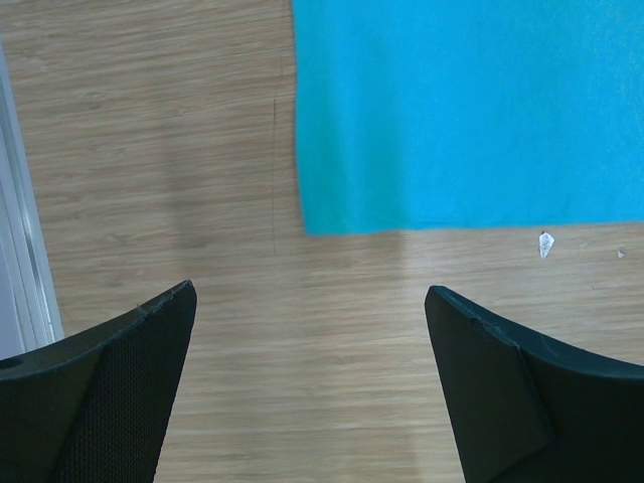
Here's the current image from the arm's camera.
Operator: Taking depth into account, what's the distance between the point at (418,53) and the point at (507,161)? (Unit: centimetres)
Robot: 8.6cm.
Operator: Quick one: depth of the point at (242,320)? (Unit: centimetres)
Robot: 27.8cm.
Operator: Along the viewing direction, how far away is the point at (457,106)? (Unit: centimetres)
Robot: 24.3cm.
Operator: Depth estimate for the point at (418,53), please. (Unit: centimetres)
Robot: 24.0cm.
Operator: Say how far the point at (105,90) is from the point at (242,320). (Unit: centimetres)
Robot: 18.1cm.
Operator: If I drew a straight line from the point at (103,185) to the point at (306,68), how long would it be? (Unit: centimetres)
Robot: 16.0cm.
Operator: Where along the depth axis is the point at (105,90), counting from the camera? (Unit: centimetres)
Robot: 26.1cm.
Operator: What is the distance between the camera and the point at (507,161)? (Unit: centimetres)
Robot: 24.5cm.
